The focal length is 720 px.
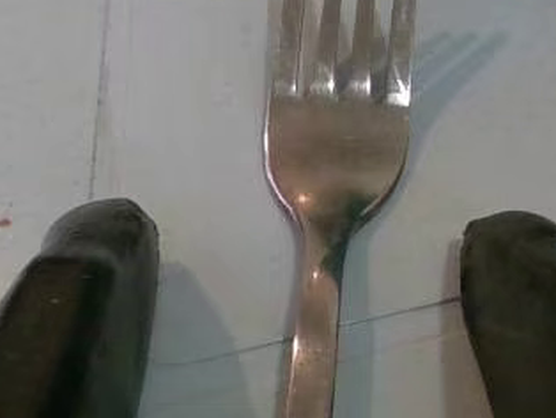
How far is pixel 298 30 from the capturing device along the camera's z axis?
0.427 ft

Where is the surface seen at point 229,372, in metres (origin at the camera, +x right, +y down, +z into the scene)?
(-0.007, 0.023, 0.099)

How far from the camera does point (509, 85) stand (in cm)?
13.1

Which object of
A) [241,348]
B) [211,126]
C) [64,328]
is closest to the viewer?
[64,328]

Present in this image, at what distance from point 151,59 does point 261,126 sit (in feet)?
0.09

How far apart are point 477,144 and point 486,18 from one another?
0.03 metres

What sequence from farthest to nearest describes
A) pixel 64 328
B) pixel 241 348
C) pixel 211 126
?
1. pixel 211 126
2. pixel 241 348
3. pixel 64 328

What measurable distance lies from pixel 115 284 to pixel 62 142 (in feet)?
0.20

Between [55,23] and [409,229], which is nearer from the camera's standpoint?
[409,229]

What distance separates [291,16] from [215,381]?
0.224ft

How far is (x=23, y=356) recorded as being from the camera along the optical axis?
0.06m

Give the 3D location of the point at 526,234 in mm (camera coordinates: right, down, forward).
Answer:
(32, 3, 94)

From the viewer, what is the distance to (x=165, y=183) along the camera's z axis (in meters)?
0.12

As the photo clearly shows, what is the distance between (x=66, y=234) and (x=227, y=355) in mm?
29

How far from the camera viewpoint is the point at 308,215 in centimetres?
10.9

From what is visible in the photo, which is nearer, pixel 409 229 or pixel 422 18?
pixel 409 229

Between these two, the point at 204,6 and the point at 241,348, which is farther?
the point at 204,6

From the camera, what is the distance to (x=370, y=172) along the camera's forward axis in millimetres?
113

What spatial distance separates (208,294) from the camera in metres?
0.11

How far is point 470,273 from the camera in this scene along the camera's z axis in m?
0.10

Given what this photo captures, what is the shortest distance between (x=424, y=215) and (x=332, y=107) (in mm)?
24

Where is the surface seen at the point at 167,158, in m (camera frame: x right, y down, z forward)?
(-0.019, -0.009, 0.124)

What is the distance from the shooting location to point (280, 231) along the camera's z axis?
114 mm
